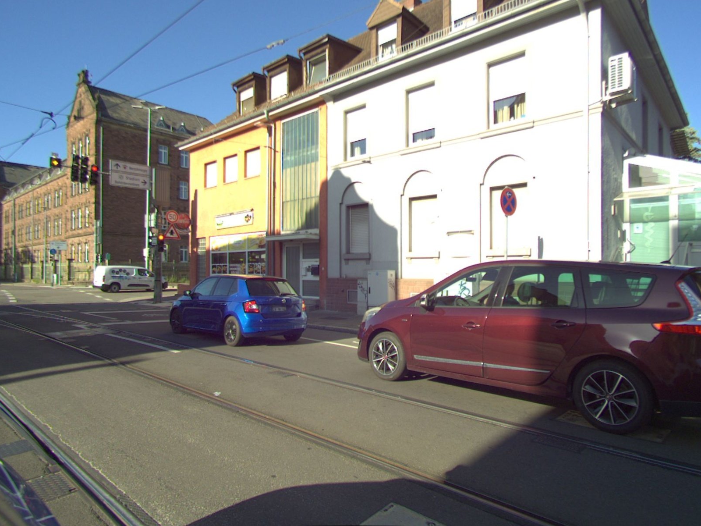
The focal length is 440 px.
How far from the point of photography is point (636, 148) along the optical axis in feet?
36.7

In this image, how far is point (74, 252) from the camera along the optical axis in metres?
50.5

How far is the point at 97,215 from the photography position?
46.7m

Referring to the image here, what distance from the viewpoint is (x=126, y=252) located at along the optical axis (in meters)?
48.8

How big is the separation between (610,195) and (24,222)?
3331 inches

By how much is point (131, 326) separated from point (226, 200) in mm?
9614

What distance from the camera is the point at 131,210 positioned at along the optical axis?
162 feet

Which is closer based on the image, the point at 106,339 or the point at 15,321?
the point at 106,339

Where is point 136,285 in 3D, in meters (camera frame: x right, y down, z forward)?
(-14.99, 1.52, 30.77)

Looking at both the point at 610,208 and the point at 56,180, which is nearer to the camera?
the point at 610,208

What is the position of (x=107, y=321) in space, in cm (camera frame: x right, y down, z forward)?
(-695, 161, 1261)

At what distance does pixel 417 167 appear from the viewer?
1301cm

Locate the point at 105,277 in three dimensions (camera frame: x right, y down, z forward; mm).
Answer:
(-16301, 904, 29286)

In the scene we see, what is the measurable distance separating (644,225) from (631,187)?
1.01 meters

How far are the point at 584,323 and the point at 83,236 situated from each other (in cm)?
5451

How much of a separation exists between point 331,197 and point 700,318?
41.1 ft

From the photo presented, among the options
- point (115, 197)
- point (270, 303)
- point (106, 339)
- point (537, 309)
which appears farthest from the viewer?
point (115, 197)

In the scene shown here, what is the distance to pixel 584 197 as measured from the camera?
9.81 metres

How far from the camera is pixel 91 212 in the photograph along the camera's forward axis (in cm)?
4694

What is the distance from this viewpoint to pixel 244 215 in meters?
18.8

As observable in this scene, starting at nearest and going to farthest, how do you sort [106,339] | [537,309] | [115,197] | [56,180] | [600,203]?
[537,309] < [106,339] < [600,203] < [115,197] < [56,180]

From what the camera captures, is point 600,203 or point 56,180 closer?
point 600,203

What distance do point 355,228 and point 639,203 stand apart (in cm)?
819
